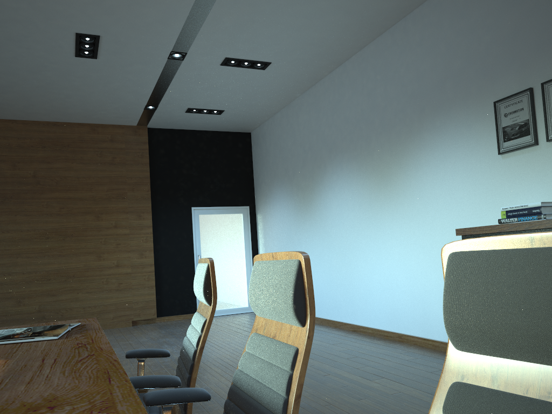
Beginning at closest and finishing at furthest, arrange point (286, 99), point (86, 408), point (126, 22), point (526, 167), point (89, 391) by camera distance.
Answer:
point (86, 408), point (89, 391), point (526, 167), point (126, 22), point (286, 99)

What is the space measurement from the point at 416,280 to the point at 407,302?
33 centimetres

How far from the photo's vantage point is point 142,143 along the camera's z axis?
8.98 metres

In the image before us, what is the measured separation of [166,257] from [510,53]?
6.76 m

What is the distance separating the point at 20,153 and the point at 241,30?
16.0ft

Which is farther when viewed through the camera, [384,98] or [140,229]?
[140,229]

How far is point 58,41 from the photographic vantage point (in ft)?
17.9

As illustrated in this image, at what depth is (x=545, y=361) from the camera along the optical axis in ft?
2.45

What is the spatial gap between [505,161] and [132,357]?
3.56 meters

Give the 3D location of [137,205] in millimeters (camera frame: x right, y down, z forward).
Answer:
(-2577, -445, 8864)

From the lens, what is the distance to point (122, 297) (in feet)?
28.3

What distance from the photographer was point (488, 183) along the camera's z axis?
14.5 ft

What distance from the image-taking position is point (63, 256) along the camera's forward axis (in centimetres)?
830

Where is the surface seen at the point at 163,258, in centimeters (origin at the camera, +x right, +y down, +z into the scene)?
(-215, 56, 908)

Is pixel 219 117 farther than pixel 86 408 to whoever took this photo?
Yes

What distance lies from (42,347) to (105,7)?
401 centimetres

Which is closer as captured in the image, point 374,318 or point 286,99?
point 374,318

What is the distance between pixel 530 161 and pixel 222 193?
6479 millimetres

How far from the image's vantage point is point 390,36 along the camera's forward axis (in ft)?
18.6

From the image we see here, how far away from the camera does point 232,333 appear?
7.07 meters

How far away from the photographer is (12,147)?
26.6ft

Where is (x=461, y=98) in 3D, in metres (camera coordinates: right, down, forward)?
(1.82, -1.28, 4.69)

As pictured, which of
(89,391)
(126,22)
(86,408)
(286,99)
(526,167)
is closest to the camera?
(86,408)
